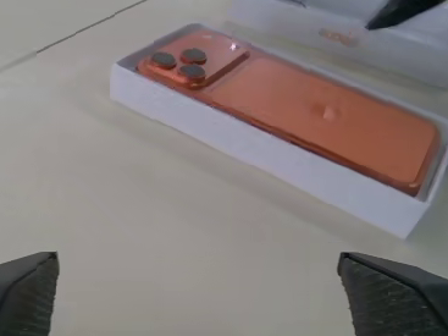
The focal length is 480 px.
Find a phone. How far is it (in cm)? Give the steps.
Location: (315, 113)
Edge pixels: (163, 45), (431, 162)
Size in the image = √((431 − 163)² + (162 − 45)²) = 292 px
Physical size ≈ 16.1 cm
Depth = focal length × physical size / size in the image = 480 × 16.1 / 292 = 26.5 cm
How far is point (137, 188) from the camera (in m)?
0.23
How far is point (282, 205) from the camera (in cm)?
23.0
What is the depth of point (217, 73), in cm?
27.3
